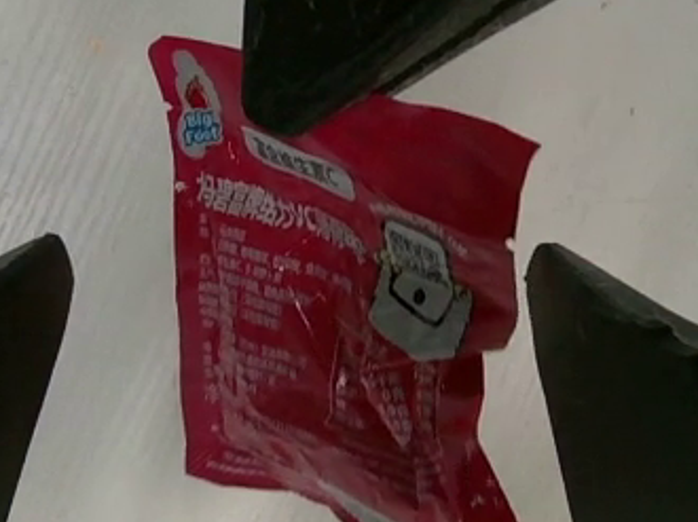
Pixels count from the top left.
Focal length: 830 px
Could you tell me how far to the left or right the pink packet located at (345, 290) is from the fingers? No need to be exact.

right by 9 millimetres

